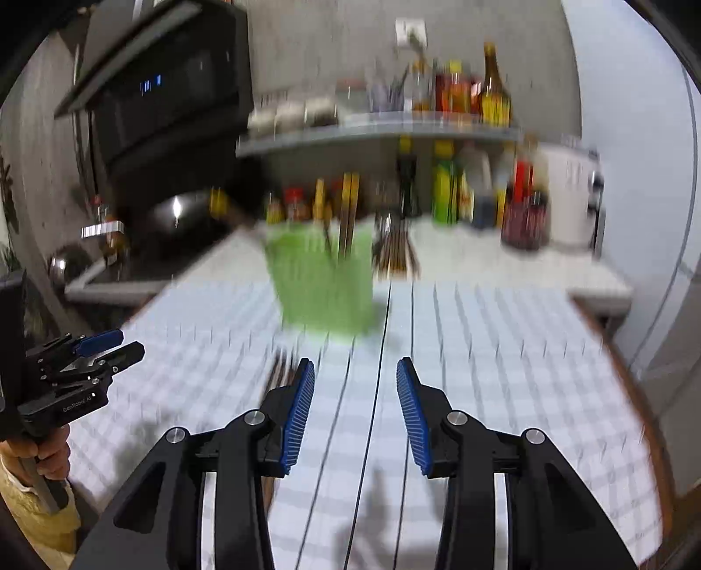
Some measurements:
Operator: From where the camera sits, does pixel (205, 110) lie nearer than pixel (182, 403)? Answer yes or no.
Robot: No.
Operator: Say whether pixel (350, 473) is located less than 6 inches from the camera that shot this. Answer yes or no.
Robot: No.
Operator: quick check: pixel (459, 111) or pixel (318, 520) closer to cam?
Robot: Pixel (318, 520).
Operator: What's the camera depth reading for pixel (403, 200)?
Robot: 29.1 inches.
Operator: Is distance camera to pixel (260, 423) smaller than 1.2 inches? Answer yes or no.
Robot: No.
